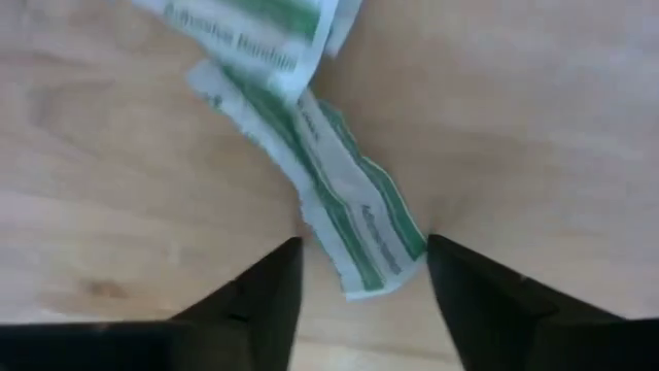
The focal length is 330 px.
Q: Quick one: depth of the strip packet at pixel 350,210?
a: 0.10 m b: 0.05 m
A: a
